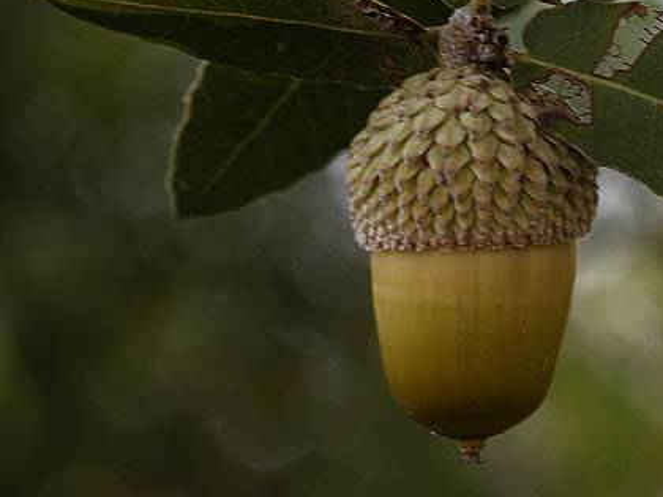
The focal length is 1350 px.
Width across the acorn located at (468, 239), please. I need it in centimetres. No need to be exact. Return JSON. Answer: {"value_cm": 2}
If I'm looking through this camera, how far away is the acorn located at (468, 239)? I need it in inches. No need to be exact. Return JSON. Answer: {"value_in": 4}
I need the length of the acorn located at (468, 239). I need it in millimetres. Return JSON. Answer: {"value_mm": 37}
